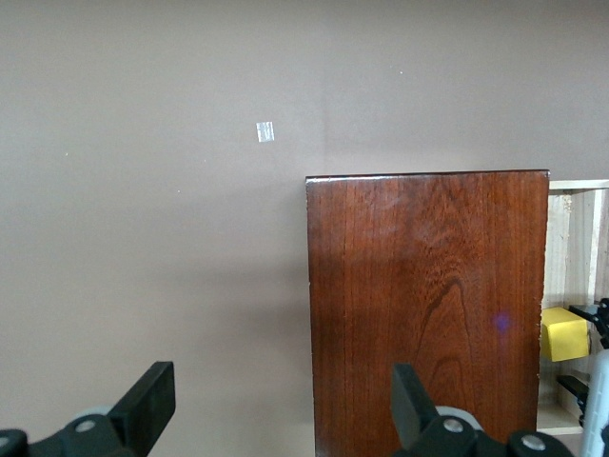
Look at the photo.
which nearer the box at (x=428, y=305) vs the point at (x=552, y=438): The point at (x=552, y=438)
